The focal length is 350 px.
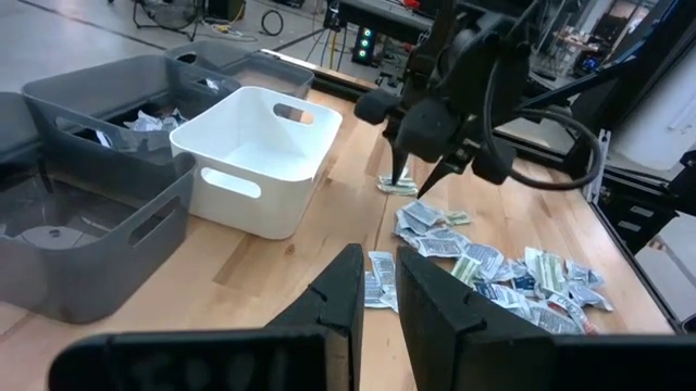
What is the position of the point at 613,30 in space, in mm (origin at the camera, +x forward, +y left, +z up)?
(3184, -2404, 1537)

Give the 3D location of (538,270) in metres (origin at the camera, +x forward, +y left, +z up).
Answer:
(0.421, -0.226, -0.087)

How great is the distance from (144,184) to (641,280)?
0.640 metres

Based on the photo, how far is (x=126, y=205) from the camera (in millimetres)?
360

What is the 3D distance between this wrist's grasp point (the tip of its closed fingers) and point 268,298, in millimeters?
232

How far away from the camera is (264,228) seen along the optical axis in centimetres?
36.1

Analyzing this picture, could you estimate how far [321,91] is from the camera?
782 mm

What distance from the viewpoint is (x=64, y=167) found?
360mm

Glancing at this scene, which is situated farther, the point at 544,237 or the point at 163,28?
the point at 163,28

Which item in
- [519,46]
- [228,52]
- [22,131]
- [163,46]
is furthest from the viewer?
[163,46]

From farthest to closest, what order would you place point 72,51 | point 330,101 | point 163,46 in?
1. point 163,46
2. point 72,51
3. point 330,101

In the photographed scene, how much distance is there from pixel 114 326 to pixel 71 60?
305.9cm

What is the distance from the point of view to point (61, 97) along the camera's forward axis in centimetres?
36.8

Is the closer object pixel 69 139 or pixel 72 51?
pixel 69 139

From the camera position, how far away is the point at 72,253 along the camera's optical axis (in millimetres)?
213

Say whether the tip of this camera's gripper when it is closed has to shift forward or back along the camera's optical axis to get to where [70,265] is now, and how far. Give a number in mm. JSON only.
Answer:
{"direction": "forward", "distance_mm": 108}

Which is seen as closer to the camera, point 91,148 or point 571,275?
point 91,148

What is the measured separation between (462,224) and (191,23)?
3.843 metres

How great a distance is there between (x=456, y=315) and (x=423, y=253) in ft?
1.158

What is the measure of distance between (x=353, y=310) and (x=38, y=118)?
0.417m

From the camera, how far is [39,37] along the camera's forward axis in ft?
8.590

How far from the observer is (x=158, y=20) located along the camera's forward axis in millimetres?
3313

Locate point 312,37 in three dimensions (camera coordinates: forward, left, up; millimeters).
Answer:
(3769, 411, 1736)

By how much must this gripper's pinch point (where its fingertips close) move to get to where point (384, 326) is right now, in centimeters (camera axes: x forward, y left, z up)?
(21.2, -2.0, -9.7)

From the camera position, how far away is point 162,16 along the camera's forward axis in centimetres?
333.8

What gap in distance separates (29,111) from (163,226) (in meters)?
0.191

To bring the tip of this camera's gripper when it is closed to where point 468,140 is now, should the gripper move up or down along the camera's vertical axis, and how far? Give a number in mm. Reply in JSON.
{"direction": "up", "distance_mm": 84}
